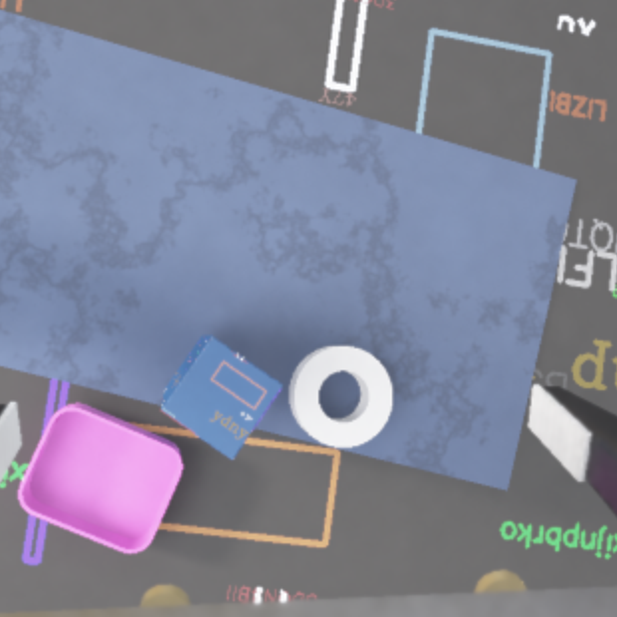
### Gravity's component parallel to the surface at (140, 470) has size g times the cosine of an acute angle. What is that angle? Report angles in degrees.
90

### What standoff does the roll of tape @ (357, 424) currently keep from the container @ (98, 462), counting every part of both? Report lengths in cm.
7.4

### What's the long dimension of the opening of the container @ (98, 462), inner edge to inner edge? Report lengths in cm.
7.8

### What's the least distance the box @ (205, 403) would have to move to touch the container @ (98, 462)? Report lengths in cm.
2.4

